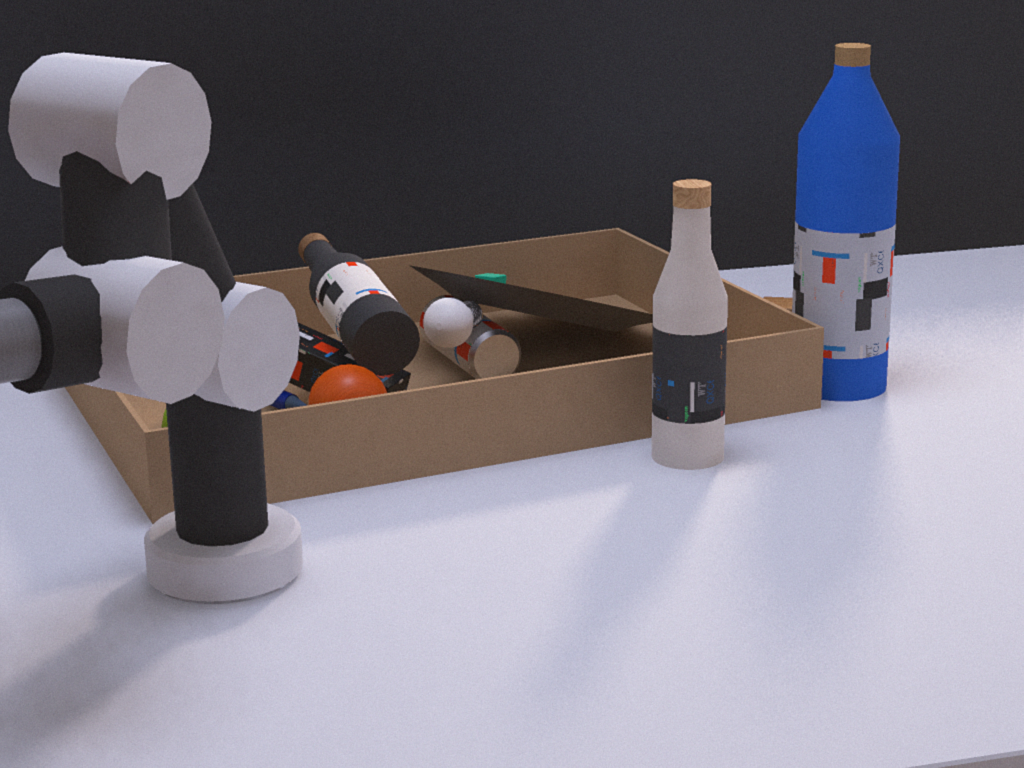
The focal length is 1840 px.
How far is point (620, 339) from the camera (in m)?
1.823
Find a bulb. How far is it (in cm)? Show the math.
Position in the image: (451, 321)
Edges: (432, 341), (465, 301)
Size in the image = √((465 − 432)² + (341 − 301)²) = 52 px
Physical size ≈ 4.6 cm
Distance from the camera = focal length × physical size ÷ size in the image = 1840 × 4.6 ÷ 52 = 162.8 cm
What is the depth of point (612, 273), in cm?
196.5
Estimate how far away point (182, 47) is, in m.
2.037
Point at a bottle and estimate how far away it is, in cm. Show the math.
Position in the image: (847, 227)
Edges: (839, 400), (852, 43)
Size in the image = √((852 − 839)² + (400 − 43)²) = 357 px
Physical size ≈ 31.5 cm
Distance from the camera = focal length × physical size ÷ size in the image = 1840 × 31.5 ÷ 357 = 162.4 cm
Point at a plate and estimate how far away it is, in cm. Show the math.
Position in the image: (536, 301)
Edges: (433, 281), (642, 324)
Size in the image = √((642 − 433)² + (324 − 281)²) = 213 px
Physical size ≈ 20.0 cm
Distance from the camera = focal length × physical size ÷ size in the image = 1840 × 20.0 ÷ 213 = 172.8 cm
